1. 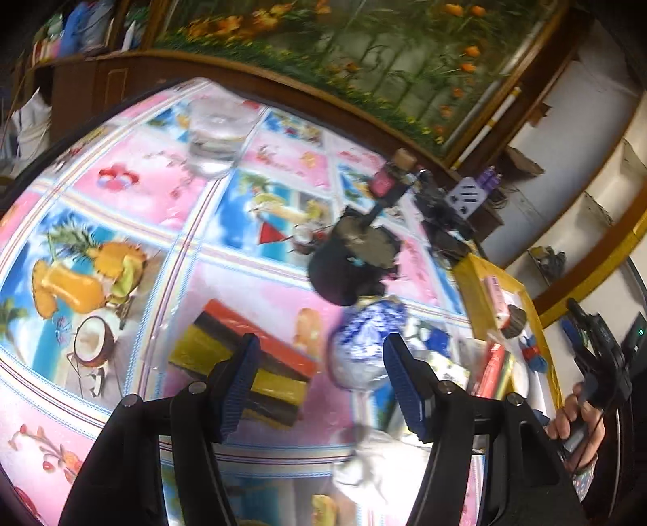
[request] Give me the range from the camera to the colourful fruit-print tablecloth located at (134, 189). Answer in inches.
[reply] It's 6.9 inches away.
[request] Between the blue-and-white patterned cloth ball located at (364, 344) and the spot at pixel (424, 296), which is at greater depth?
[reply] It's the spot at pixel (424, 296).
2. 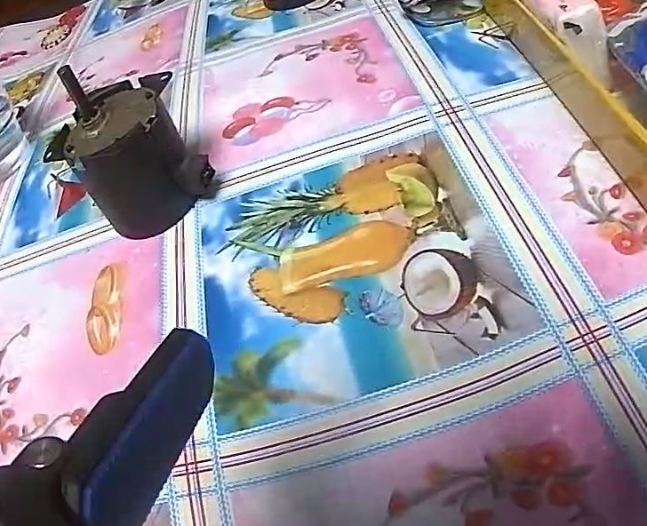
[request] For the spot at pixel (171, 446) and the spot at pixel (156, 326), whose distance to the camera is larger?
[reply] That's the spot at pixel (156, 326).
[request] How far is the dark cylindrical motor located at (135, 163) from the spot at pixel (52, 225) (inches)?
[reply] Straight line: 4.2 inches.
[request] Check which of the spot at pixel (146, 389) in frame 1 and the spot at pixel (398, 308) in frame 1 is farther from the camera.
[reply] That would be the spot at pixel (398, 308) in frame 1.
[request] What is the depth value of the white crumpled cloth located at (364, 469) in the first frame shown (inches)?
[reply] 5.2 inches or so.
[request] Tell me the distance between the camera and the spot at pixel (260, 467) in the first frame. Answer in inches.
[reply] Its depth is about 4.4 inches.
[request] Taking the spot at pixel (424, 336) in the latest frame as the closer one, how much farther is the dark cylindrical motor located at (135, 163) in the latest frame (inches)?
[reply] Around 1.8 inches deeper.
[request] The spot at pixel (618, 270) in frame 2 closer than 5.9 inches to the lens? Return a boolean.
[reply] False
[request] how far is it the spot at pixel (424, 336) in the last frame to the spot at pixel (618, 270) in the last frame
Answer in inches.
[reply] ~3.2 inches
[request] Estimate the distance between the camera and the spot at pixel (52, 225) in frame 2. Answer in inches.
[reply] The spot at pixel (52, 225) in frame 2 sits about 12.3 inches away.
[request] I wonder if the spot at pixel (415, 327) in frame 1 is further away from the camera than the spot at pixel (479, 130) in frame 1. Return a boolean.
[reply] False
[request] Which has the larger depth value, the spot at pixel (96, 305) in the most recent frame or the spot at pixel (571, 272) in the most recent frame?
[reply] It would be the spot at pixel (96, 305) in the most recent frame.
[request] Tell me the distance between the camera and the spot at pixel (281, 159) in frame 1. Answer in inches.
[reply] About 13.0 inches.
